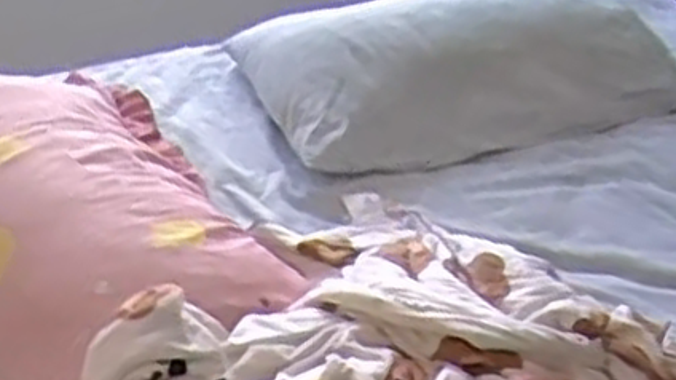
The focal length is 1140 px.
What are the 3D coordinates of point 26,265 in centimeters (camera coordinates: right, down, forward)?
(-35.7, 8.7, 131.7)

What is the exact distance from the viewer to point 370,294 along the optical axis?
1.299 metres

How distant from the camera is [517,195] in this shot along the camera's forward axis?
1719mm

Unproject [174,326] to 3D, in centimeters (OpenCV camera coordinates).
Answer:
(-17.0, 14.2, 119.2)

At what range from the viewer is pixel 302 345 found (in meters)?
1.246

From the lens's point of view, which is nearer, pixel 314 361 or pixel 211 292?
pixel 314 361

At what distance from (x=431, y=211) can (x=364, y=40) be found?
0.360m

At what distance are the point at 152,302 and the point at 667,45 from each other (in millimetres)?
1205

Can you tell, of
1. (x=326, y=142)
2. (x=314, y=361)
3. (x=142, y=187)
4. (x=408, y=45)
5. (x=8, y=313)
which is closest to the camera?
(x=314, y=361)

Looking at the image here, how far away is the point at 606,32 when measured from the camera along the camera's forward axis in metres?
2.008

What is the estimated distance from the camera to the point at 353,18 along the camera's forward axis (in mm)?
1941

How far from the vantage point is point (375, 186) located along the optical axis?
173.3cm

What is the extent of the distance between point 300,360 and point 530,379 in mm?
246

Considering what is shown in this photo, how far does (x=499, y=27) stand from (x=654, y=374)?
84.6 centimetres

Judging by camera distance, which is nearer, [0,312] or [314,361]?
[314,361]

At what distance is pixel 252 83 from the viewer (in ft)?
6.430

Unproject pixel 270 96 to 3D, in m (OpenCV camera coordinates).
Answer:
(-0.112, -0.155, 1.900)

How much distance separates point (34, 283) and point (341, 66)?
2.241ft

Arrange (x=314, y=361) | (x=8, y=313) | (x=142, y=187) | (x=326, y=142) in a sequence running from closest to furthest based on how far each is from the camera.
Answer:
1. (x=314, y=361)
2. (x=8, y=313)
3. (x=142, y=187)
4. (x=326, y=142)

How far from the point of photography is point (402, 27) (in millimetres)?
1939

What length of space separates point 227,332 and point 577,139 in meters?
0.789

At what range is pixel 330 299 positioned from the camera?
1.324 m

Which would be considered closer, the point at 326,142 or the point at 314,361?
the point at 314,361
